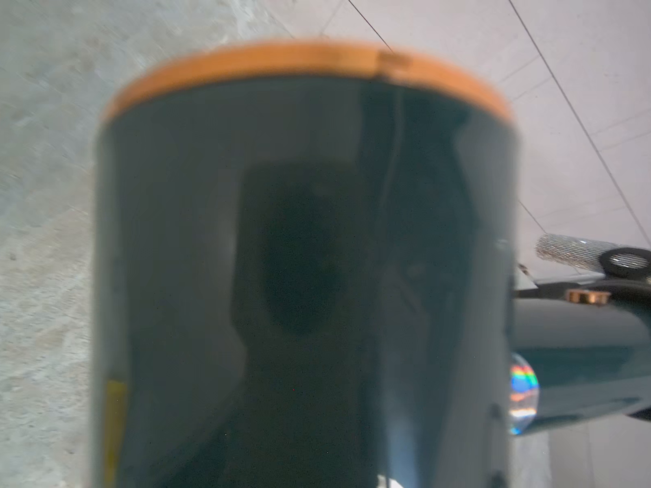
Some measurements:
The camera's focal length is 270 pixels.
- range offset point (543, 92) behind point (85, 24): 21.7 centimetres
- estimated depth of point (608, 167): 51.2 centimetres
- camera-to-point (104, 49) distance: 23.7 centimetres
- point (112, 102) distance from viewpoint: 20.4 centimetres
